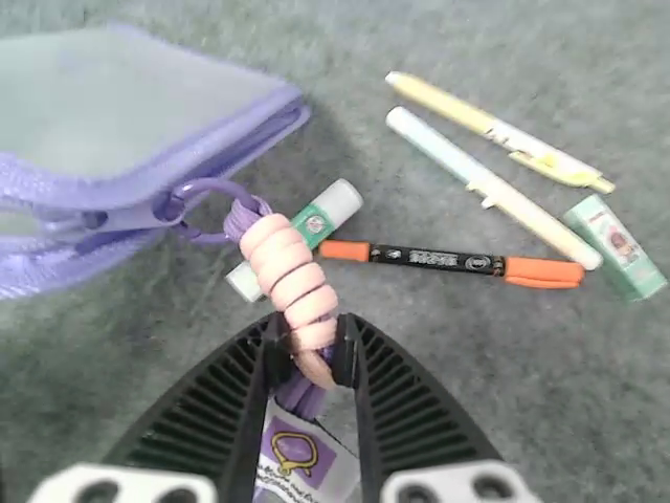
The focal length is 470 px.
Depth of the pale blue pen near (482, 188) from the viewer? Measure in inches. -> 10.5 inches
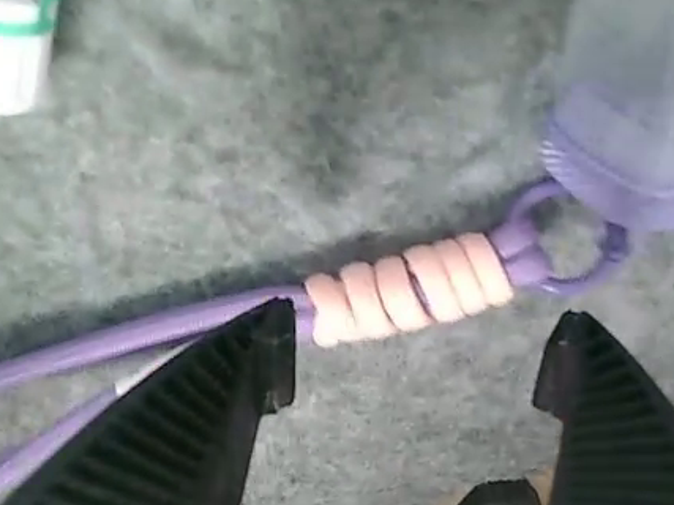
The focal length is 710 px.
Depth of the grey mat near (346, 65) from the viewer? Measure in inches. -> 5.0 inches
